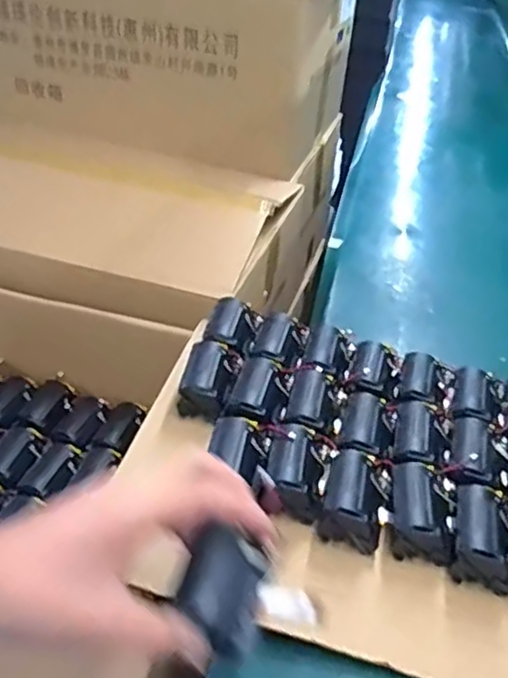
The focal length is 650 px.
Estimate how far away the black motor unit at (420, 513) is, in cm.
51.8
